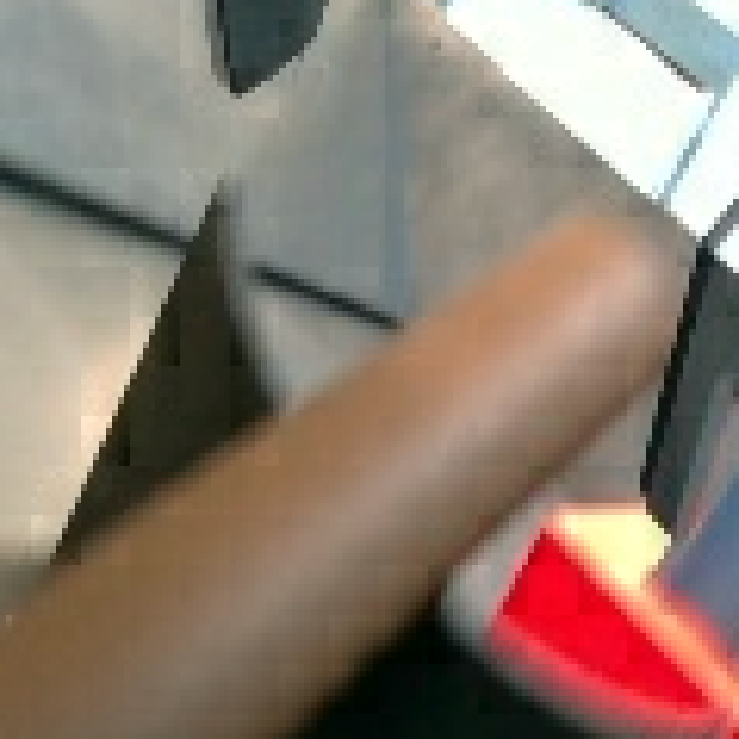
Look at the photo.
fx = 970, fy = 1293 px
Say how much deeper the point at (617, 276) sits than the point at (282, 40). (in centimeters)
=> around 2.5cm
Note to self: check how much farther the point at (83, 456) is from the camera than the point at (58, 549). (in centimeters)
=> around 5.4cm
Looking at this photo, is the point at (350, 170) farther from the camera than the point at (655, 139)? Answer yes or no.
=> no
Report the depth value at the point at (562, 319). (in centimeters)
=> around 17.2cm
